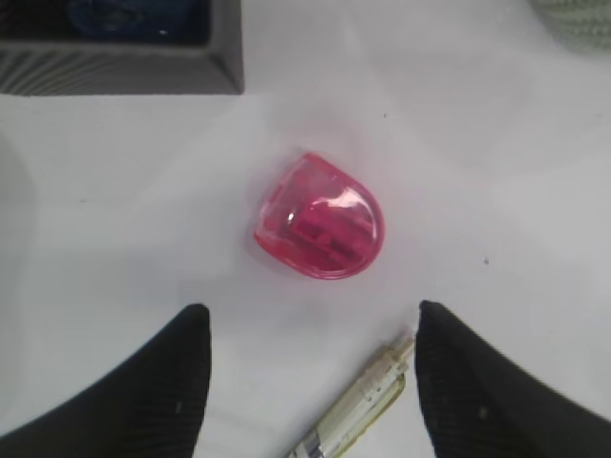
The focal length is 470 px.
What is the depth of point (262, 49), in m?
0.158
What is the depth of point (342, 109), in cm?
16.5
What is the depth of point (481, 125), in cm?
17.1
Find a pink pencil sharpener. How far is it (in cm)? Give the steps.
Pixel: (320, 218)
Edges: (272, 189), (375, 260)
Span in the image = √((375 - 272)² + (260 - 189)²) = 125 px
Actual span ≈ 4.2 cm
Depth = focal length × actual span / span in the image = 470 × 4.2 / 125 = 15.8 cm
